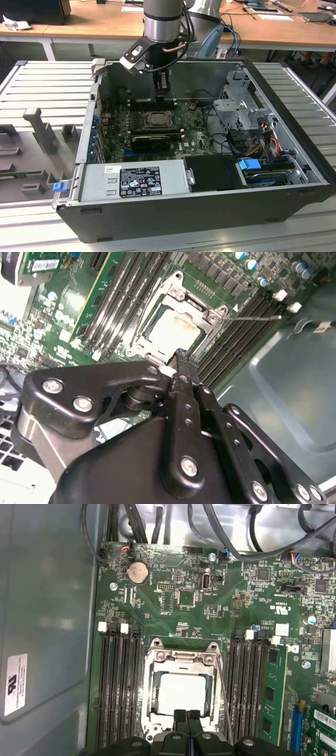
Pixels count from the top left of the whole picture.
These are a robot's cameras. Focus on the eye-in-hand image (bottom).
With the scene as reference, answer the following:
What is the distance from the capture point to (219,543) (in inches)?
9.64

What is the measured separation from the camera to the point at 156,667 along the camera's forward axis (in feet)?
0.75

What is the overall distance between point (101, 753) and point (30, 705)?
7.1cm

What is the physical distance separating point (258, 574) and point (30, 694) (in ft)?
0.70

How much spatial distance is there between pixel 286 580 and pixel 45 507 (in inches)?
8.32

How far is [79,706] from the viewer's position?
22.2 cm

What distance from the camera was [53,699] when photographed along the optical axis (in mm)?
171

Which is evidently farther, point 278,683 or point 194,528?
point 194,528

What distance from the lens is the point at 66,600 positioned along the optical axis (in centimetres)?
18.1

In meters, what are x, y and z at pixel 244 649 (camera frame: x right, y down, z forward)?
(0.074, 0.019, 0.230)

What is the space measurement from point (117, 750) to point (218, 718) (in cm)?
15.4

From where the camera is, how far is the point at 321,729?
7.67 inches

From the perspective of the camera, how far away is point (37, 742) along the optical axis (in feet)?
0.51

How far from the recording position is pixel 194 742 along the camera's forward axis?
0.367 ft

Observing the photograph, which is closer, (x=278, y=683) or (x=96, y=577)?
(x=278, y=683)

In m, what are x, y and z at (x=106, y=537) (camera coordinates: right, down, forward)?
(-0.063, -0.096, 0.248)

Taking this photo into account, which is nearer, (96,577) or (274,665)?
(274,665)

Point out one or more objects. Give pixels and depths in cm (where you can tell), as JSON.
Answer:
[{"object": "cpu cover", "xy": [180, 657], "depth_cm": 23.0}, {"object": "wire lever", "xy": [225, 706]}]
